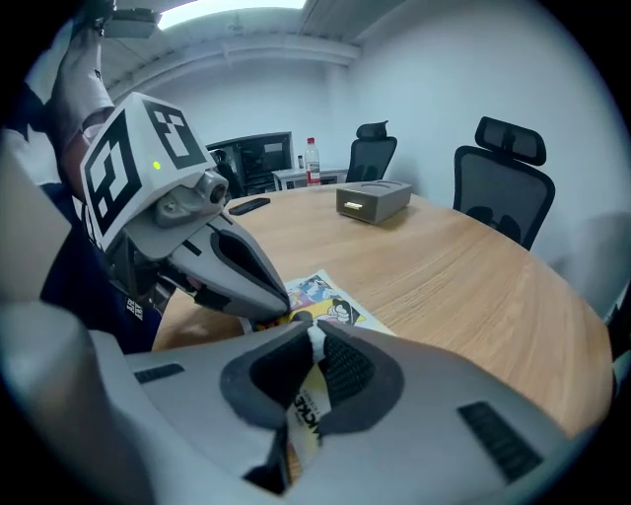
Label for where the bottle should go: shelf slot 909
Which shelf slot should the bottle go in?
Shelf slot 909
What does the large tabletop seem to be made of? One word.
Wood
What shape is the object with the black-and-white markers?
A cube-like box
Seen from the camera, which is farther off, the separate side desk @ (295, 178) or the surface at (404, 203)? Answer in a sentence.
My answer is the separate side desk @ (295, 178).
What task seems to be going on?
Two grippers are handling a colorful printed sheet or packet at a table.
